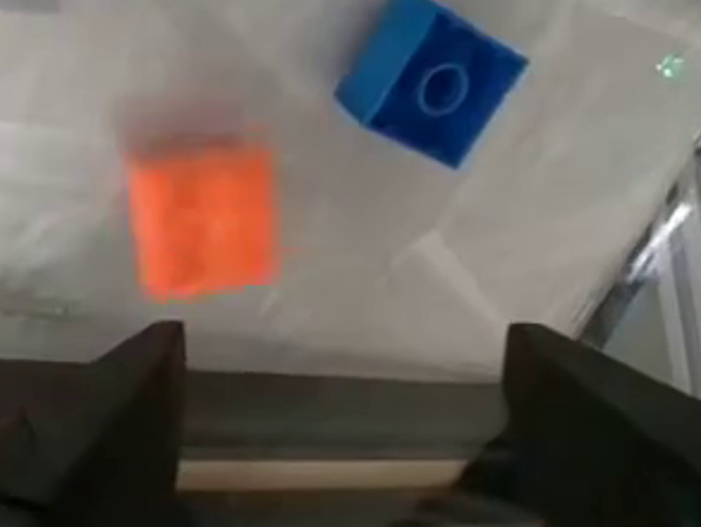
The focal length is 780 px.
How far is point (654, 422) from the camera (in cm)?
7.3
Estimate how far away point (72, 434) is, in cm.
7.2
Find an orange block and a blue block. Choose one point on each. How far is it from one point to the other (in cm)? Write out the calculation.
Orange block: at (199, 190), depth ≈ 20.4 cm
Blue block: at (427, 85), depth ≈ 19.0 cm
Offset in the image plane ≈ 6.2 cm
Depth offset = 20.4 - 19.0 = 1.4 cm
Straight-line distance = sqrt(offset in the image plane^2 + depth offset^2) = sqrt(6.2^2 + 1.4^2) = 6.4 cm
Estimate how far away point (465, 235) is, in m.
0.26
